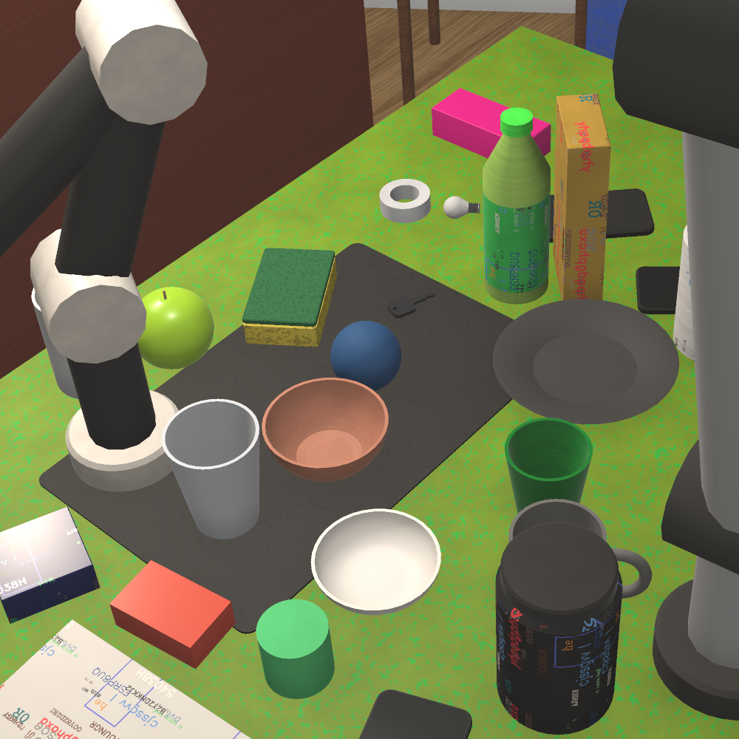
Need to know if the key seen at (406, 304) is further from the camera than the bowl seen at (376, 561). -> Yes
As seen in the photo, which lies farther from the camera: the spot at (115, 143) or the cup seen at (210, 443)? -> cup seen at (210, 443)
Determine whether the spot at (393, 457) is positioned at a distance of less than 0.7 meters from the camera. -> No
distance camera the box seen at (43, 565)
Answer in meters. Digits only. -> 1.19
The spot at (134, 682) is how far from the camera in meters? Digits only. -> 1.09
